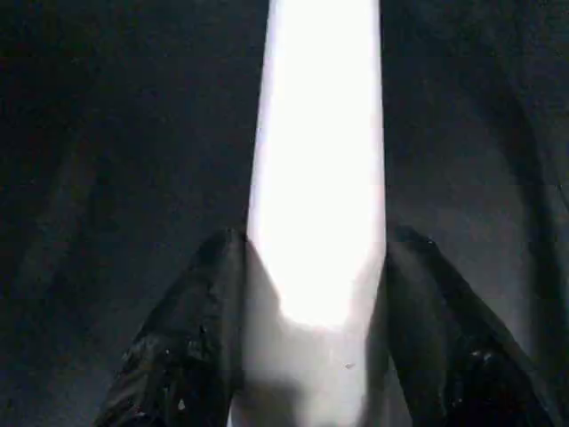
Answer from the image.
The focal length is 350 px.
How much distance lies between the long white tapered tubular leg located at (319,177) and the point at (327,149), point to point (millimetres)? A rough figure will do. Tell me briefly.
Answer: Looks like 8mm.
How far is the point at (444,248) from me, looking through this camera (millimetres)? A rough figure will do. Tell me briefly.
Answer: 129mm.
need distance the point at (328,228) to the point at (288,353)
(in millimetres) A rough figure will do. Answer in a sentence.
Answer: They're about 31mm apart.
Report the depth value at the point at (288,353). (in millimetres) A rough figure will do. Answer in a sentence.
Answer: The depth is 82mm.
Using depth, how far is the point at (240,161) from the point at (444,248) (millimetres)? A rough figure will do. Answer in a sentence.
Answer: They're about 91mm apart.
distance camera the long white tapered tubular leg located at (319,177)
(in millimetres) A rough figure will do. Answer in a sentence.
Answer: That's 91mm.
